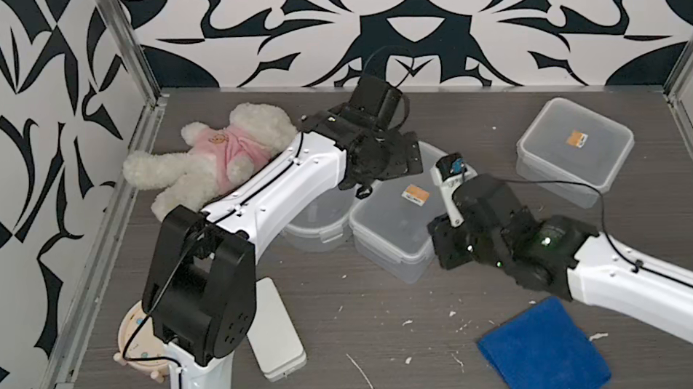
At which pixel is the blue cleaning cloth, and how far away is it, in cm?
(548, 360), 85.1 cm
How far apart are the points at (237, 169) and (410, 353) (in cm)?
42.1
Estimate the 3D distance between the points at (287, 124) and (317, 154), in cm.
47.5
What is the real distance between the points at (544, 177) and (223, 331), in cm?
69.1
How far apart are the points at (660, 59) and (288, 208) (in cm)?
98.3
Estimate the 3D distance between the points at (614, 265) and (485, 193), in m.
0.15
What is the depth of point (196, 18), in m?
1.12
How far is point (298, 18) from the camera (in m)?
1.13
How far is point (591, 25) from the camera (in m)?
1.14
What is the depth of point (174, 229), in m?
0.51
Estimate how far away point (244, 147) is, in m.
1.02
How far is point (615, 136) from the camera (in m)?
1.06
